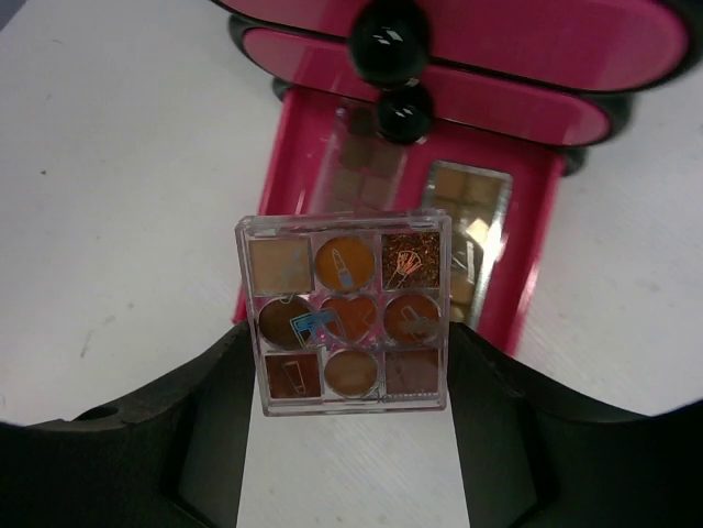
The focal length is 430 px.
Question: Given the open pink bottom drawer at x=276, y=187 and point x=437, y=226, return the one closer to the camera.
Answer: point x=437, y=226

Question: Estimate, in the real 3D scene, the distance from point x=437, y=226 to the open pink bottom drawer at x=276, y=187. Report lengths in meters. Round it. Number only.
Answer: 0.17

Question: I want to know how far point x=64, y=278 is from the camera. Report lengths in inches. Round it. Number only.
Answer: 13

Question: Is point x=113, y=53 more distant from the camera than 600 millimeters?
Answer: No.

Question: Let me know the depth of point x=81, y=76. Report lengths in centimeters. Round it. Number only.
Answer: 35

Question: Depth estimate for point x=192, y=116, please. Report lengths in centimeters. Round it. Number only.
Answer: 33

